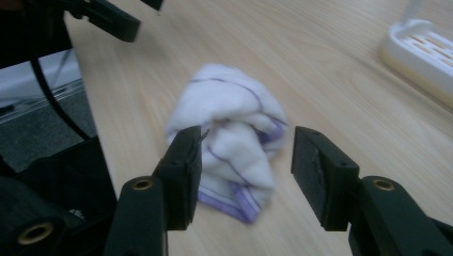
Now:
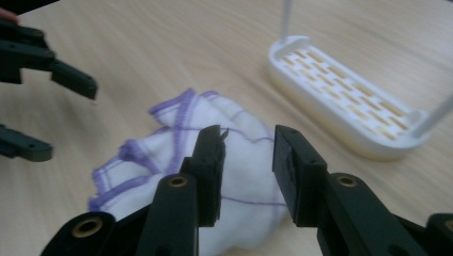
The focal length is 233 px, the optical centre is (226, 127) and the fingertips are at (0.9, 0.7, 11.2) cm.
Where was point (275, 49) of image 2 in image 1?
[395, 29]
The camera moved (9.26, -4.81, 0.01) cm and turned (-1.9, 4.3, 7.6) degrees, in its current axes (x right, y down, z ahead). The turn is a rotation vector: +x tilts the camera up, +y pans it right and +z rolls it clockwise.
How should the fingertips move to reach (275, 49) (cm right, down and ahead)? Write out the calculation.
Match in image 1: (395, 29)
Lens distortion: small
Without the rotation = (395, 29) rotated by (1.9, -4.3, -7.6) degrees = (358, 5)
Disparity in x = 358 − 275 = 83 px
Pixels from centre = 358 − 226 = 132 px
Depth = (focal length × move right − pixels from centre × move ahead) / disparity = (233 × 9.26 − 132 × 0.01) / 83 = (2157.58 − 1.32) / 83 = 2156.26 / 83 = 26.0 cm
Right of the camera = (x − centre x) × depth / focal length = (275 − 226) × 26.0 / 233 = 5.5 cm
Down from the camera = (y − centre y) × depth / focal length = (49 − 127) × 26.0 / 233 = -8.7 cm
From the fingertips = (right, down, depth) − fingertips = (5.5, -8.7, 26.0) − (0.9, 0.7, 11.2) = (4.6, -9.4, 14.8) cm
Between the fingers? no
